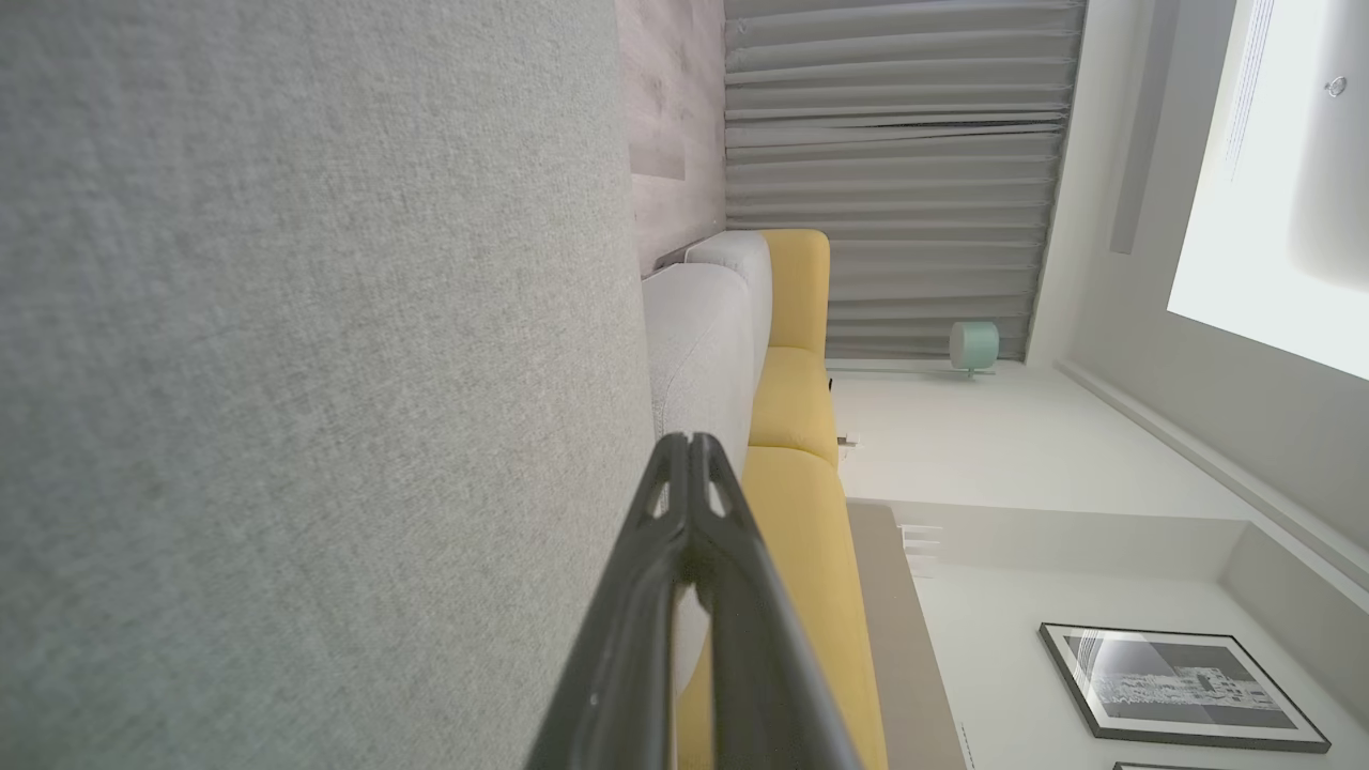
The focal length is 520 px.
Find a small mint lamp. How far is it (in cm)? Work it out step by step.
Location: (973, 347)
Endpoints: (974, 322), (974, 375)
Apparent size = 375 − 322 = 53 px
True size ≈ 32.2 cm
Distance = focal length × true size / apparent size = 520 × 32.2 / 53 = 315.9 cm
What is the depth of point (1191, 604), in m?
1.77
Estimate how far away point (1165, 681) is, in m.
1.46
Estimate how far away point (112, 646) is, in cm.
8.0
